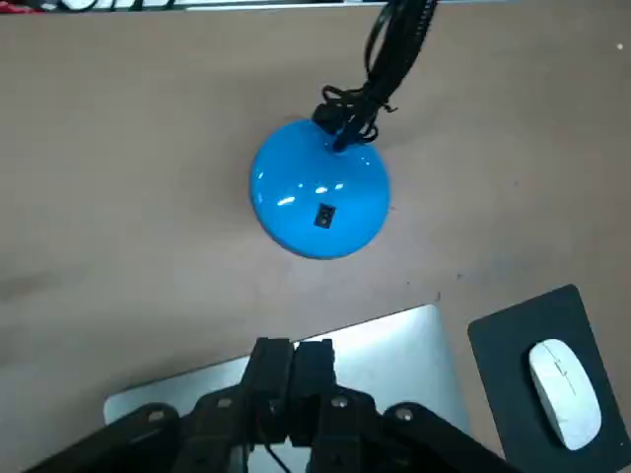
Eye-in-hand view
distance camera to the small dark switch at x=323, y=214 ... 0.336 meters.
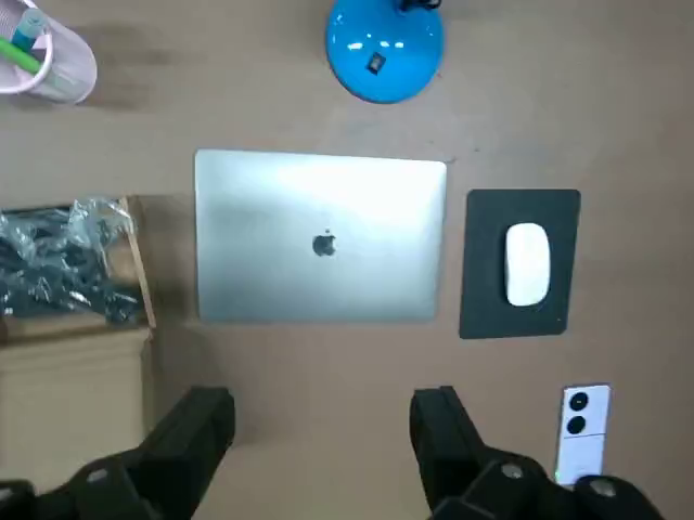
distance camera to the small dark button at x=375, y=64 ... 0.464 meters.
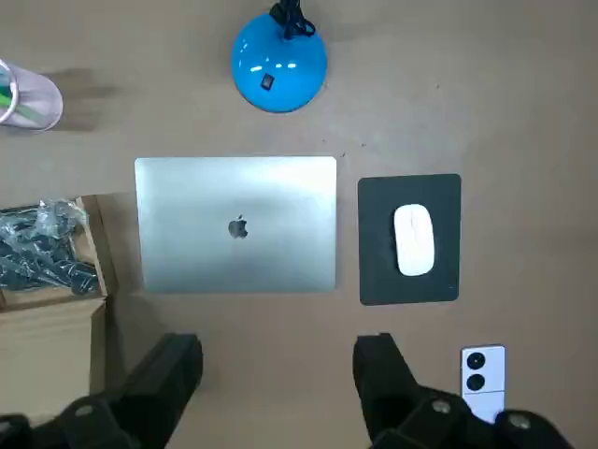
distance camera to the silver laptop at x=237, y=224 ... 0.560 meters.
